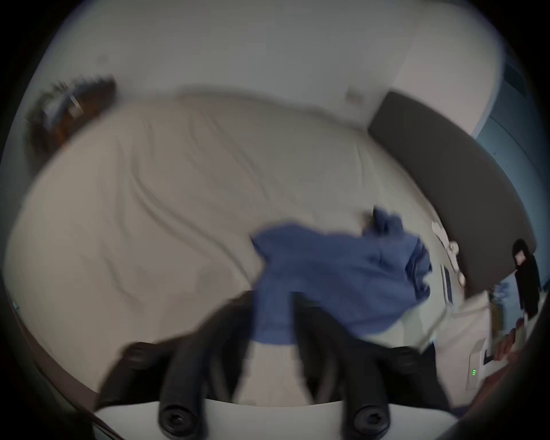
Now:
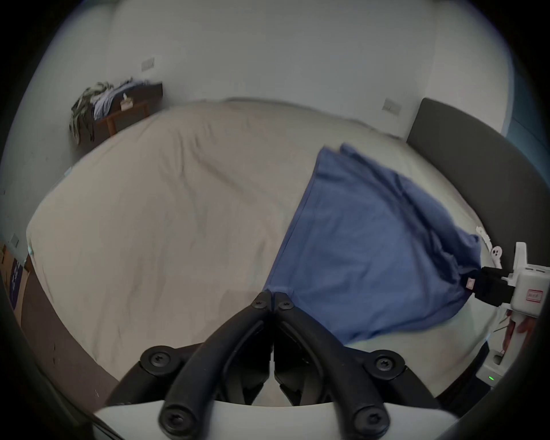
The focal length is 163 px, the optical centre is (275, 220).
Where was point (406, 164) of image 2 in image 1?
[360, 164]
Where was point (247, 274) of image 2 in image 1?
[185, 330]
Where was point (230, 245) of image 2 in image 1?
[168, 305]
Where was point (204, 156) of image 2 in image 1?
[138, 190]
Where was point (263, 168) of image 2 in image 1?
[194, 205]
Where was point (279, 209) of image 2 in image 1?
[206, 261]
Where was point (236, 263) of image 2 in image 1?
[175, 321]
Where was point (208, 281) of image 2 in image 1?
[159, 336]
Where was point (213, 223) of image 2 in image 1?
[151, 282]
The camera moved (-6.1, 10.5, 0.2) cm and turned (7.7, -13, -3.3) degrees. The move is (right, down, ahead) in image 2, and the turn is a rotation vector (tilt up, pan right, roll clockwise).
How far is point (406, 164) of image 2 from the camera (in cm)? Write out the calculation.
In image 1: (360, 164)
Lens distortion: too large to triangulate
Depth by eye ≈ 51.3 cm
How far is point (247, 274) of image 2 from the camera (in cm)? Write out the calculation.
In image 1: (185, 330)
Lens distortion: too large to triangulate
Depth by eye ≈ 16.5 cm
